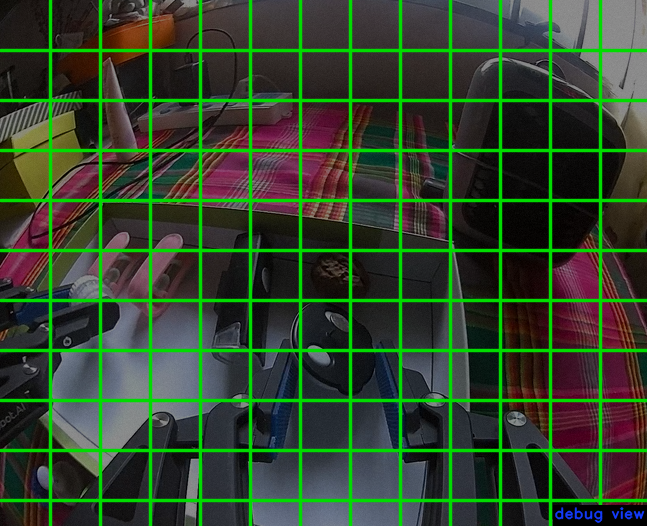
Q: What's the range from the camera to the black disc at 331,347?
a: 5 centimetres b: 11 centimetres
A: b: 11 centimetres
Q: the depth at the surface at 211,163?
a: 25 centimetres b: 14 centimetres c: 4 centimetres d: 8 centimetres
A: a: 25 centimetres
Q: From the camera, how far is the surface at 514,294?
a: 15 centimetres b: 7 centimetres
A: a: 15 centimetres
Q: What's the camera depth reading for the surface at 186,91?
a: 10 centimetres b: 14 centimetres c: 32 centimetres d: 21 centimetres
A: c: 32 centimetres
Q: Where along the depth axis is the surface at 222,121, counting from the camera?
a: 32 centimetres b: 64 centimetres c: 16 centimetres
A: a: 32 centimetres
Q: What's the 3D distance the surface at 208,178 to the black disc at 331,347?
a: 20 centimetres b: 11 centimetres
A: a: 20 centimetres
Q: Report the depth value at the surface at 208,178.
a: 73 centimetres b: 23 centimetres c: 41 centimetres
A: b: 23 centimetres
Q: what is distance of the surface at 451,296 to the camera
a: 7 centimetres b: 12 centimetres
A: b: 12 centimetres
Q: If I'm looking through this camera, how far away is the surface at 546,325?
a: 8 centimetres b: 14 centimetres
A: b: 14 centimetres
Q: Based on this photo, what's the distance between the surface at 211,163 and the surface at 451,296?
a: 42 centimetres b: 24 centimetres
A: b: 24 centimetres
